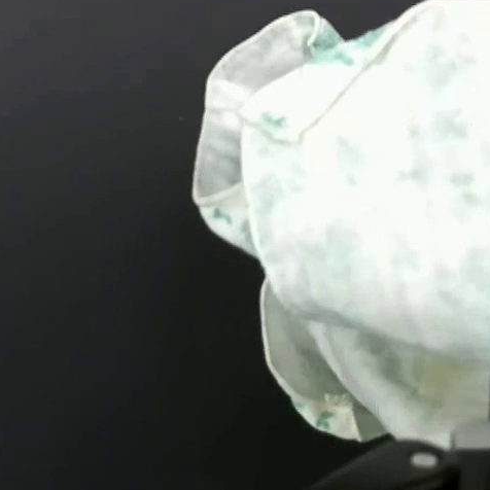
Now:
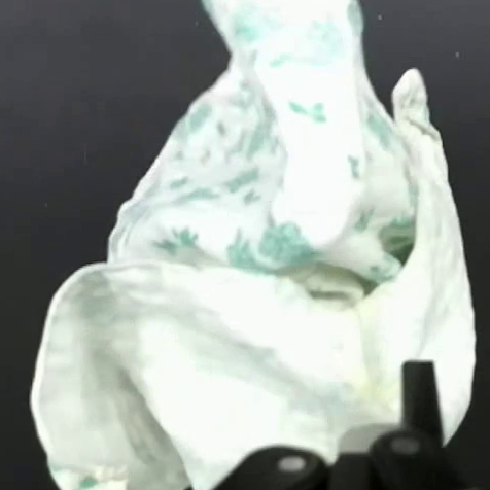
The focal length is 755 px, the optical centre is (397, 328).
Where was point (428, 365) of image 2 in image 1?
moved
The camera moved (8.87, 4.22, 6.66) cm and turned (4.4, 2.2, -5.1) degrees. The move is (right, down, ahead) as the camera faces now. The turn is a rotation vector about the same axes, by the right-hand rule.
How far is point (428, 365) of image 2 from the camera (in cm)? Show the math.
In image 1: it moved, so can't triangulate
Depth ≈ 16.1 cm
